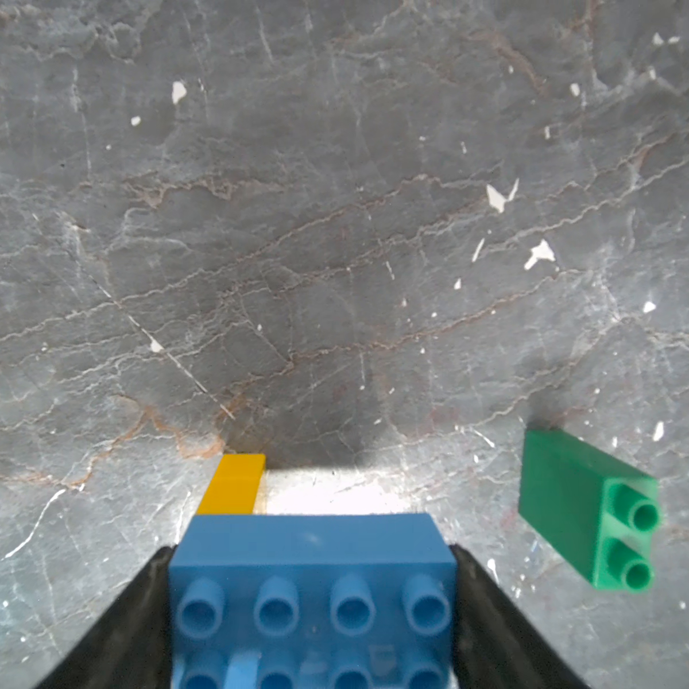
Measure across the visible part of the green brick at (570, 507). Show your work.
Real span ~ 4.3 cm
Opposite edges: (519, 502), (660, 518)
Apparent span = sqrt((660 - 519)**2 + (518 - 502)**2) = 142 px
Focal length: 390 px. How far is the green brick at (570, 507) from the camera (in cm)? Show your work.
Depth = focal length * real span / apparent span = 390 * 4.3 / 142 = 11.8 cm
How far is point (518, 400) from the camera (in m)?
0.142
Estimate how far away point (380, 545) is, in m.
0.089
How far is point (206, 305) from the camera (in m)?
0.131
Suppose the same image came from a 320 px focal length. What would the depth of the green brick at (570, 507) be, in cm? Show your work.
Depth = focal length * real span / apparent span = 320 * 4.3 / 142 = 9.7 cm
